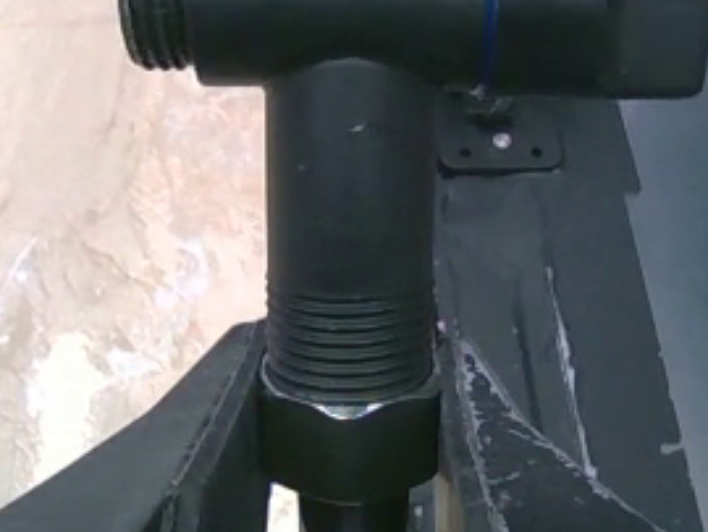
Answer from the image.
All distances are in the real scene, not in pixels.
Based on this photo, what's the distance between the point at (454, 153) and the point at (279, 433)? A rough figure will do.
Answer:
442 millimetres
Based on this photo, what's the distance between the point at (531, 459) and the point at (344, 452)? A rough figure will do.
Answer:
30 millimetres
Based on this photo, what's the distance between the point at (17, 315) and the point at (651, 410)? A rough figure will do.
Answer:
307 millimetres
